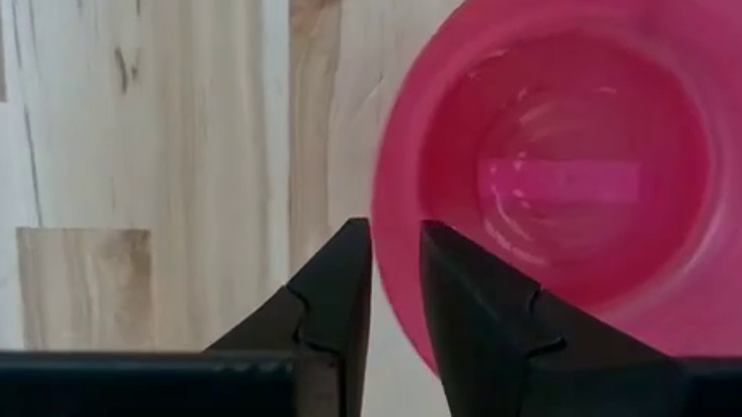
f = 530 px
The red-pink bowl at (584, 139): how far in front of the fingers, along the direction the hand points? Measure in cm.
Close to 6 cm.
How far sideways must you move the gripper to be aligned with the red-pink bowl at (584, 139)? Measure in cm.
It comes to 6 cm to the right.
